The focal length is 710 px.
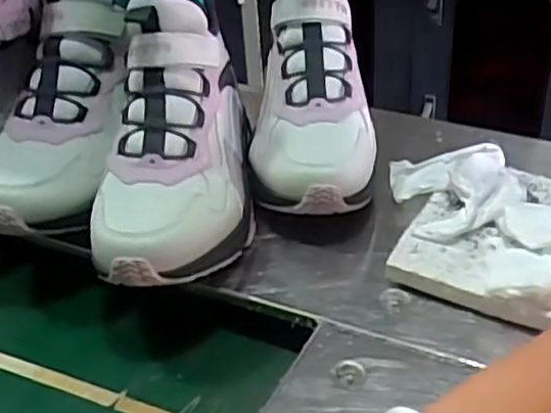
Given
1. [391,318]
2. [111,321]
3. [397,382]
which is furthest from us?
[111,321]

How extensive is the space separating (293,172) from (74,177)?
158 mm

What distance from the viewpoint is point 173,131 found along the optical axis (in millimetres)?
495

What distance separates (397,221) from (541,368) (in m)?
0.287

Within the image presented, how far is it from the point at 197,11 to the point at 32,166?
0.158 meters

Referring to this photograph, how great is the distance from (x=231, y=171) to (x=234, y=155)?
0.018 meters

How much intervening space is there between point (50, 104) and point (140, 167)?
0.106 m

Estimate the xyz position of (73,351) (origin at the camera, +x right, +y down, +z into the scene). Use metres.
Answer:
(-0.134, 0.096, 0.487)

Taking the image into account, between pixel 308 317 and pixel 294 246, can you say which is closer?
pixel 308 317

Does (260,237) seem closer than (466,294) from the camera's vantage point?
No

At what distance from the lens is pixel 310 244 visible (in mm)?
518

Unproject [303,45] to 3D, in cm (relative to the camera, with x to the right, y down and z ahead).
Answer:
(2.2, -12.4, 54.9)

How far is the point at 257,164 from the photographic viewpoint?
0.548m

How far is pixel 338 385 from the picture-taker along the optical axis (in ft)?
1.346

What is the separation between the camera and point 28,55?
0.594 metres

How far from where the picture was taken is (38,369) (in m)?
0.479

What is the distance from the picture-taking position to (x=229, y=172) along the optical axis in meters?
0.518

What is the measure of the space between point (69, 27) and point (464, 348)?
0.366 m

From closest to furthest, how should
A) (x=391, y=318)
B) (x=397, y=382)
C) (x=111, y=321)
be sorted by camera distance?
(x=397, y=382), (x=391, y=318), (x=111, y=321)

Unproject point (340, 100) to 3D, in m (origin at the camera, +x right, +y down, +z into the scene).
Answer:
(0.050, -0.081, 0.542)

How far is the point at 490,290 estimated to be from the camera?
43.0 cm

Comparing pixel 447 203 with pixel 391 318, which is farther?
pixel 447 203

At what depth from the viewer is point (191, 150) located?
49.9cm
